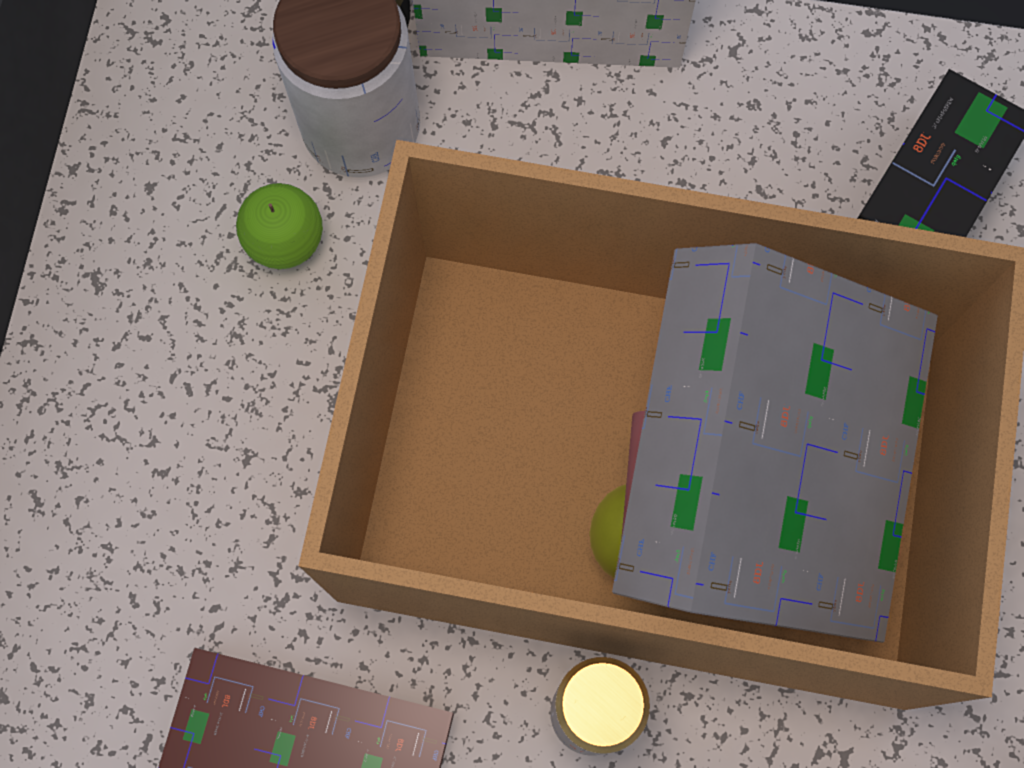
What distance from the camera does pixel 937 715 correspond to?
0.896 m

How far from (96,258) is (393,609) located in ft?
1.102

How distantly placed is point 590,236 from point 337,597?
0.933ft

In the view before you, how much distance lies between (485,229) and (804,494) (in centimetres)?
28.3

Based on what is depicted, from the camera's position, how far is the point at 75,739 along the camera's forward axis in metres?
0.894

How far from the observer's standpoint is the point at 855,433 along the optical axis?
789 millimetres

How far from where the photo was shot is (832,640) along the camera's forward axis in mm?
906

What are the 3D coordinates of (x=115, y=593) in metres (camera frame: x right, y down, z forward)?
(-0.265, 0.140, 0.919)

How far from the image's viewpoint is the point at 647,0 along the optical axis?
36.83 inches

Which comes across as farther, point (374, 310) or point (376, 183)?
point (376, 183)

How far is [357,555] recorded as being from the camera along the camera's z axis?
0.906m

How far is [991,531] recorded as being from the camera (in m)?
0.757

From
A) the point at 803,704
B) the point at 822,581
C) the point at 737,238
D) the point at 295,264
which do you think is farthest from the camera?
the point at 295,264

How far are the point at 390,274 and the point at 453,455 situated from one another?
163mm

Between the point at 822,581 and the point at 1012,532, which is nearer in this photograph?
the point at 822,581

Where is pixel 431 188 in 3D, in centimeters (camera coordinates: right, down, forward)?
(-5.0, -12.2, 85.9)

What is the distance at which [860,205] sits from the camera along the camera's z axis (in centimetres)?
99.3
